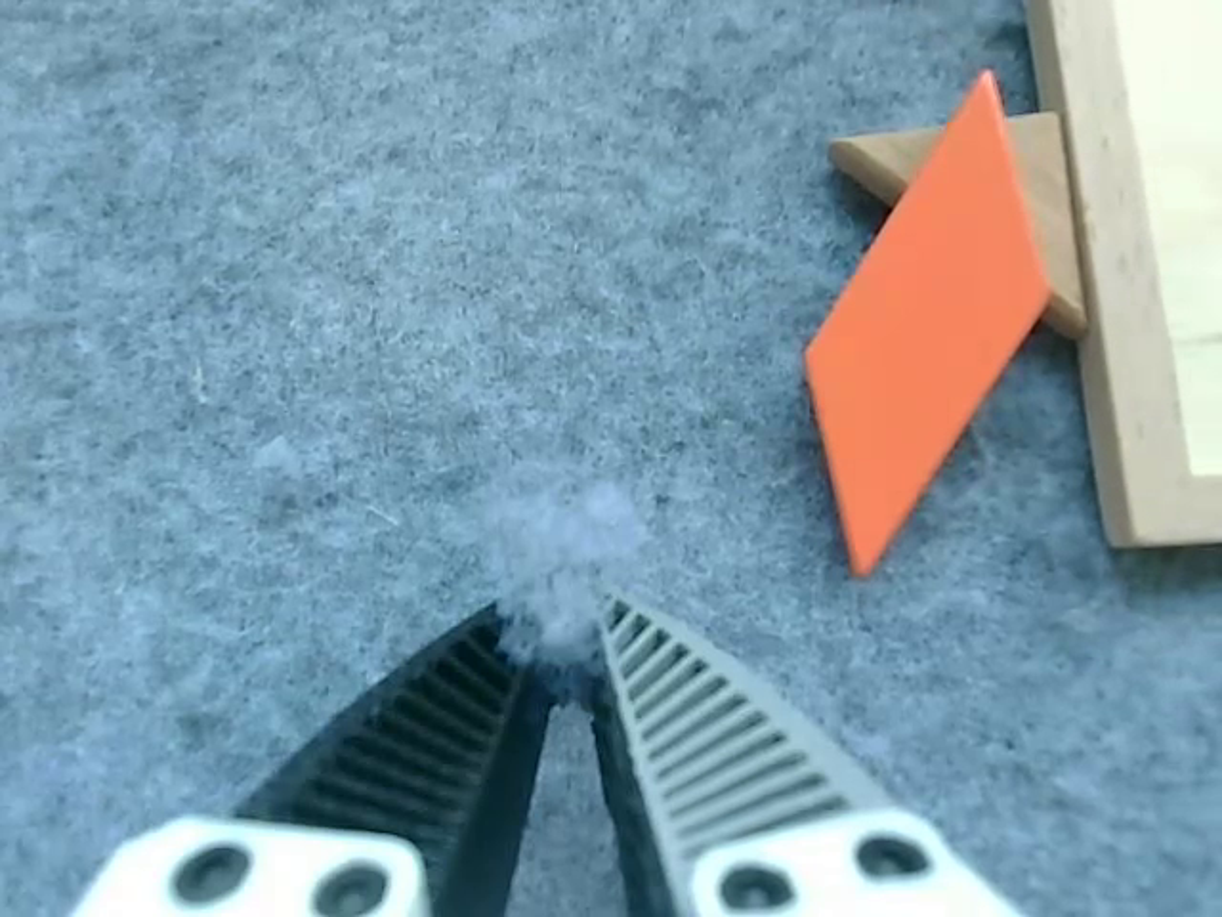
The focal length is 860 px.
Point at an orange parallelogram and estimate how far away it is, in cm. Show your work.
Position in the image: (928, 323)
Edge pixels: (854, 277), (999, 373)
Span in pixels = √((999 − 854)² + (373 − 277)²) = 174 px
Actual span ≈ 2.3 cm
Depth = focal length × actual span / span in pixels = 860 × 2.3 / 174 = 11.4 cm
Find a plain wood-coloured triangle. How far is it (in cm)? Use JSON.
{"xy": [898, 163], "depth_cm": 12.7}
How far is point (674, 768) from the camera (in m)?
0.086
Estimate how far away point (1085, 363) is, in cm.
12.5
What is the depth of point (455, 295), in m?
0.137
